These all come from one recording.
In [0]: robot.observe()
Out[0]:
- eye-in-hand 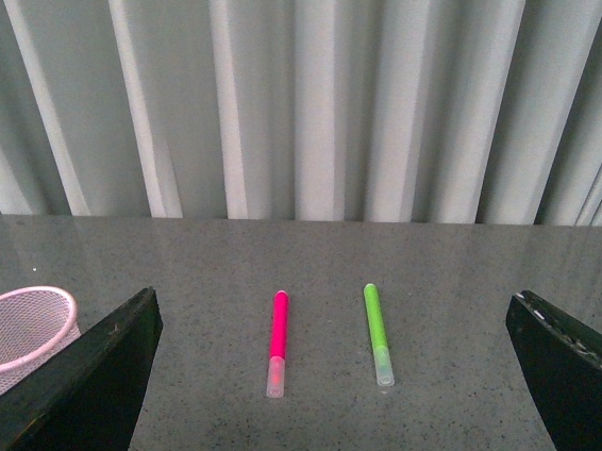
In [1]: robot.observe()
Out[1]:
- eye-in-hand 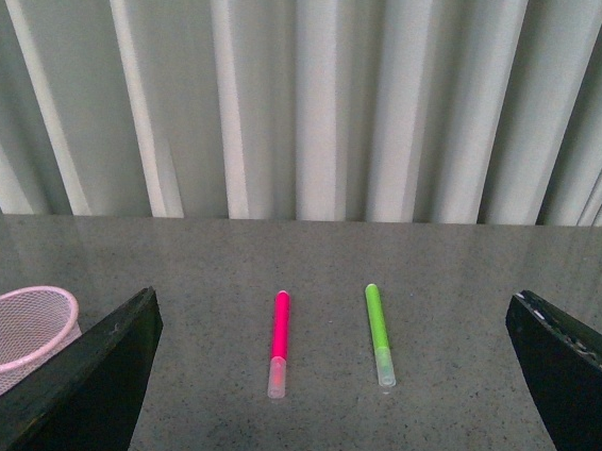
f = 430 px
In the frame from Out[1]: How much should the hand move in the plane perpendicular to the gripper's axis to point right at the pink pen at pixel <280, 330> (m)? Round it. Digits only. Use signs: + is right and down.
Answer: -0.02, 0.26
